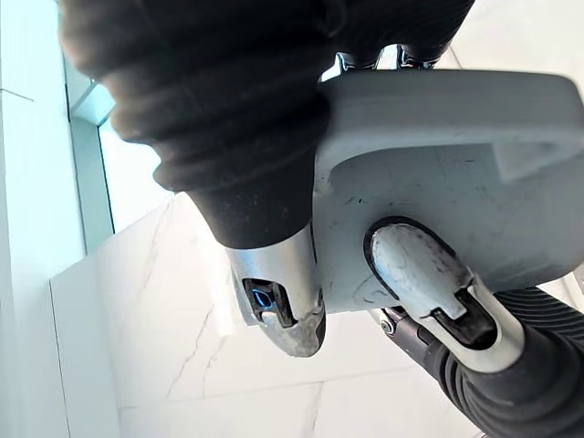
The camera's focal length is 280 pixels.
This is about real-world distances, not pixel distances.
The distance separating the spot at (268, 270) and the spot at (486, 359) is roughly 6.2 centimetres.
The range from the camera to the spot at (506, 197) is 8.4 centimetres.
The actual distance between the spot at (454, 72) and the spot at (553, 130) is close to 2.8 centimetres.
The spot at (454, 72) appears at a camera distance of 6.5 centimetres.
The depth of the spot at (290, 258) is 6.4 centimetres.
